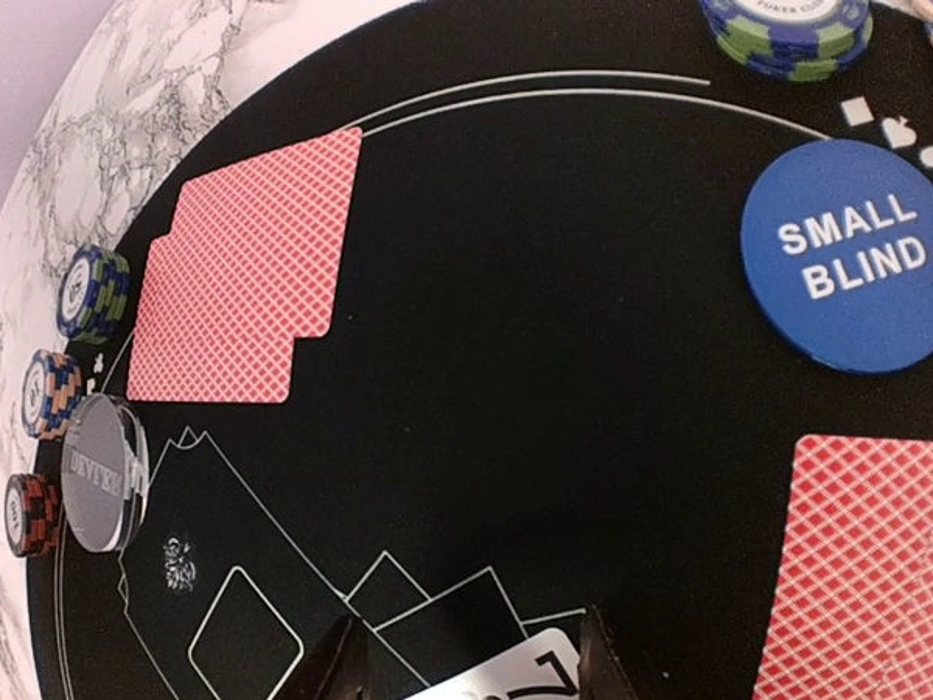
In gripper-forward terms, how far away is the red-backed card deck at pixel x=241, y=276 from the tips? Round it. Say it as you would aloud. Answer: nine centimetres
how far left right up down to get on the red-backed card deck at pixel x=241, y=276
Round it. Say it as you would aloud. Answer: seven centimetres to the left, five centimetres up
